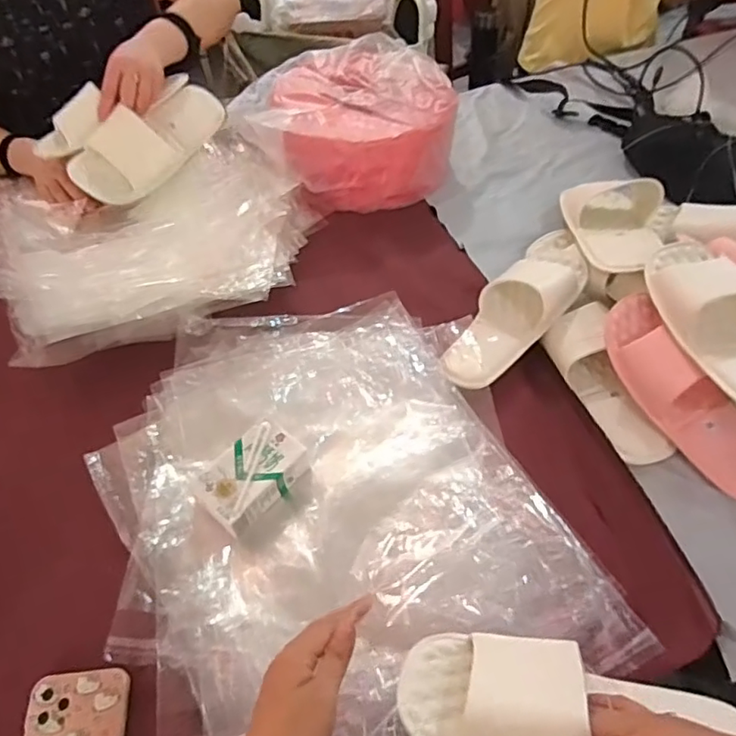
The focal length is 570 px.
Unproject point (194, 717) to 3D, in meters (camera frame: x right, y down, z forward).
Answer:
(-0.142, 0.286, 0.463)

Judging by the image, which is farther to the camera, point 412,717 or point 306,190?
point 306,190

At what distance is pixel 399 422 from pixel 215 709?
0.309 metres

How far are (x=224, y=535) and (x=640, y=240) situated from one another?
1.925ft

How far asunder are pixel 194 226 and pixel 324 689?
56.4 centimetres

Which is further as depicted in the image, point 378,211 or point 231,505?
point 378,211

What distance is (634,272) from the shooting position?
66.1 cm

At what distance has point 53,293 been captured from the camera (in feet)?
2.101

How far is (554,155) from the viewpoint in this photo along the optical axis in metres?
0.904

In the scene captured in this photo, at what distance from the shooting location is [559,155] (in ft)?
2.963

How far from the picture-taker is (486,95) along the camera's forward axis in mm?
1016

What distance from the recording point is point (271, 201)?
0.751 meters

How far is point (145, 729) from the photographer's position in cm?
45.5

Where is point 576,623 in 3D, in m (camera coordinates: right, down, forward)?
(0.162, 0.198, 0.447)

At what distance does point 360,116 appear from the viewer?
801 mm

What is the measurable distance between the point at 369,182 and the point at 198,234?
0.821 ft

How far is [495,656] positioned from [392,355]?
0.309 m

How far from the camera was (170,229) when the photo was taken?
0.725 metres

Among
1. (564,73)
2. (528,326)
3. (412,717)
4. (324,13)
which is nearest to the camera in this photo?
(412,717)

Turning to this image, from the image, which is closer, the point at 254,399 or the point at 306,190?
the point at 254,399

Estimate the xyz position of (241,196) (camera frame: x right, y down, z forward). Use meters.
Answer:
(-0.169, -0.228, 0.753)

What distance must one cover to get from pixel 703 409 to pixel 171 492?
0.562 metres

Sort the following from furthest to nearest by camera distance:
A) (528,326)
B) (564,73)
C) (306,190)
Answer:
(564,73), (306,190), (528,326)
